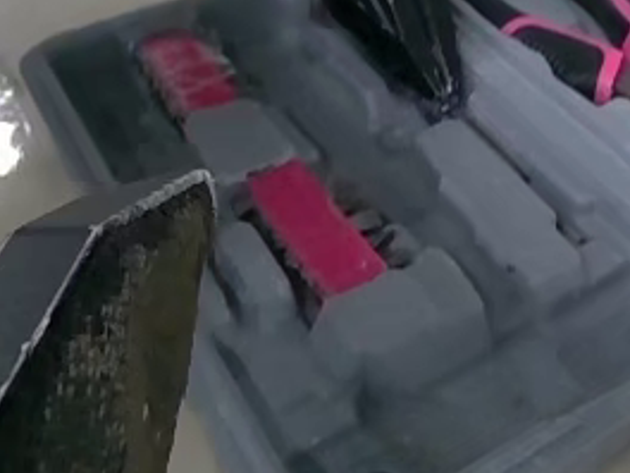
- measured distance the spot at pixel [387, 199] to the spot at pixel [5, 306] (millimetres): 187
- less depth (the spot at pixel [53, 168] vs the spot at pixel [387, 199]): spot at pixel [387, 199]
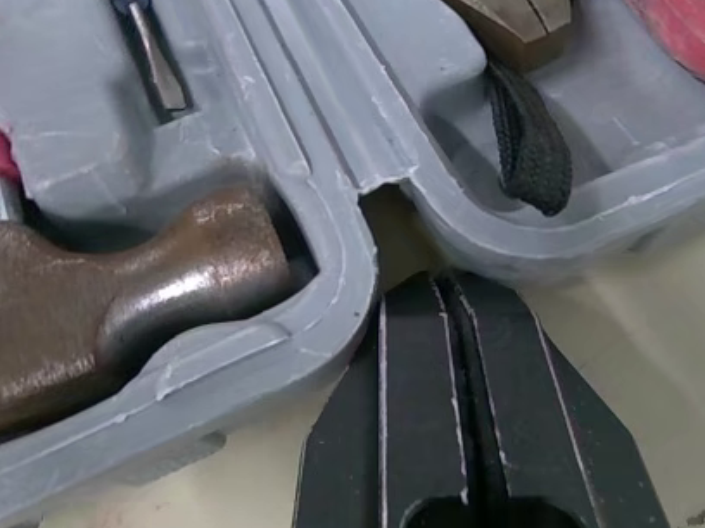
- measured distance the spot at pixel [87, 249] to the spot at pixel [666, 356] (millimetres): 87
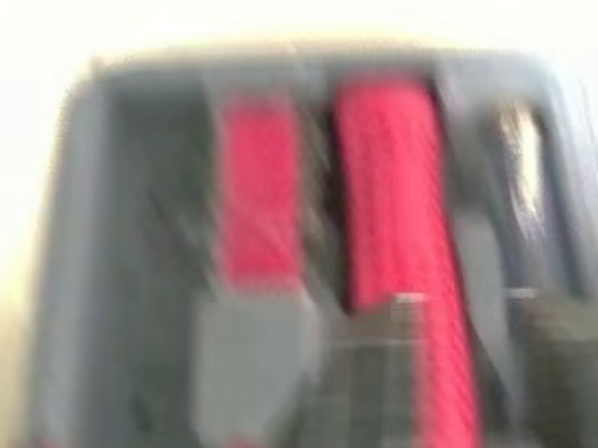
- measured distance the spot at pixel [451, 64] to the spot at pixel [288, 122] (millimetres): 41
